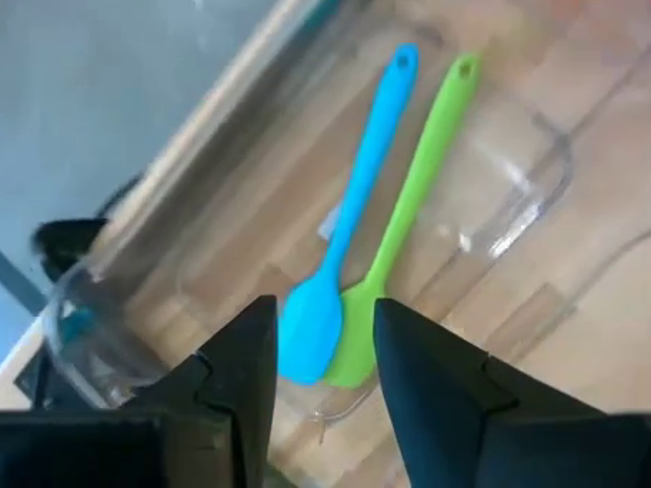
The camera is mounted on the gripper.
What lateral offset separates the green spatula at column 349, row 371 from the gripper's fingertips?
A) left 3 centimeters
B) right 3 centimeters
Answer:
B)
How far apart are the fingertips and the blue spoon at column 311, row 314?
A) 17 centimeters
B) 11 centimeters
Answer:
A)
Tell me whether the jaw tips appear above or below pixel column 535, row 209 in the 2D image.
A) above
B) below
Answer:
B)
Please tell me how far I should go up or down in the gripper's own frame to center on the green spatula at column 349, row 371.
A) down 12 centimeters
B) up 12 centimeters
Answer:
A)
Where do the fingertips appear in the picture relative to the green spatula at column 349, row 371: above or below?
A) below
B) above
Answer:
B)
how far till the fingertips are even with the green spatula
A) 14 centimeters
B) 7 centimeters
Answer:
A)
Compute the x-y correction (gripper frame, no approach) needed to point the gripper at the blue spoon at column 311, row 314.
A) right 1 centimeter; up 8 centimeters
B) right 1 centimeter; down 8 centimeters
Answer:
B)
